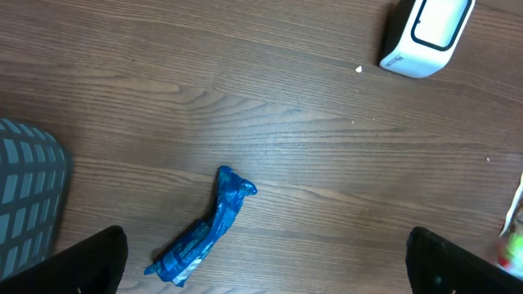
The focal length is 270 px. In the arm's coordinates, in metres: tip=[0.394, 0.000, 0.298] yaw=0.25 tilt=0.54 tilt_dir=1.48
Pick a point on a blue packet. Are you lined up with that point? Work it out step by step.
Blue packet: at (175, 265)
Where the gripper would land: (223, 181)
Error right in the image ≈ -0.061 m
Error up in the image ≈ -0.107 m
Image right, in the arm's axes = (cos(yaw), sin(yaw)) = (cos(0.25), sin(0.25)) = (0.969, 0.247)
Image up, in the arm's axes = (-sin(yaw), cos(yaw)) = (-0.247, 0.969)
Move = error right × image right + error up × image up = -0.061 × (0.969, 0.247) + (-0.107) × (-0.247, 0.969) = (-0.033, -0.119) m
Target = tip + move = (0.394, 0.000) + (-0.033, -0.119) = (0.361, -0.119) m
Length of the move = √((-0.033)² + (-0.119)²) = 0.123 m
Lined up (within 0.02 m)? 0.123 ≥ 0.02, so no
